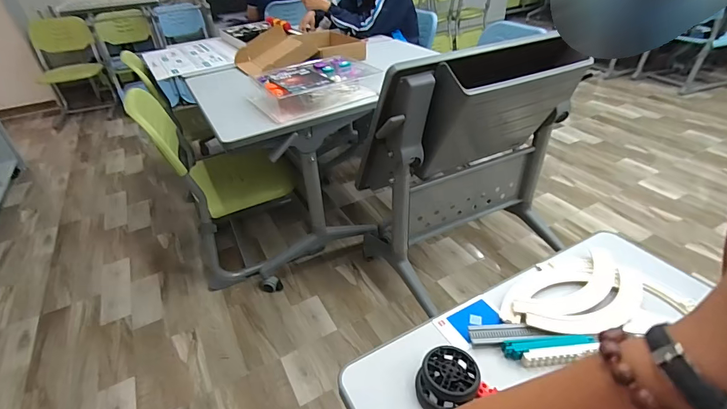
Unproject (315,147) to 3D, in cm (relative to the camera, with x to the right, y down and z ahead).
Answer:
(-15.6, -18.3, 117.8)

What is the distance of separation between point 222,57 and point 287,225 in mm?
862

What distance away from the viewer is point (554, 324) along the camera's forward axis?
17.47 inches

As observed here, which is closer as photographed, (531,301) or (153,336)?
(531,301)

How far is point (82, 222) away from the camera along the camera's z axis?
1819mm

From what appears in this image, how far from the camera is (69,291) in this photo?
1424mm

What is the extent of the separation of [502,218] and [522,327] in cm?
128.9

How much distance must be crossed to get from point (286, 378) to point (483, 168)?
0.946m

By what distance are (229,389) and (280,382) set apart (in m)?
0.147

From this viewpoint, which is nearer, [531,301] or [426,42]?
[531,301]

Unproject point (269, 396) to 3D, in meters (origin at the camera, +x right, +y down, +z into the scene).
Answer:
(-0.268, 0.544, 1.045)

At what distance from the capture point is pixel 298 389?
1.056 m

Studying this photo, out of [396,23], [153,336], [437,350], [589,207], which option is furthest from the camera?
[396,23]

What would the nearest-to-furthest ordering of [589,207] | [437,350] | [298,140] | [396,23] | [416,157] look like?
[437,350]
[416,157]
[298,140]
[589,207]
[396,23]

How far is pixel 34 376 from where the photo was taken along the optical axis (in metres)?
1.122

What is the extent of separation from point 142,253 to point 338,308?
95.3cm

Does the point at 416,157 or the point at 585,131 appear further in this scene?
the point at 585,131

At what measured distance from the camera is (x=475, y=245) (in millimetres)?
1549

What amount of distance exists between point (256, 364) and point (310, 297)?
0.976ft

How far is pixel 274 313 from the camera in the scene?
1.292 m

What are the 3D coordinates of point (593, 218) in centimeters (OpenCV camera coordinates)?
(100.7, 6.3, 165.6)

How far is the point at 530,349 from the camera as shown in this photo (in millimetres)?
427

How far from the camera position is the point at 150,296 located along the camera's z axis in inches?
54.16
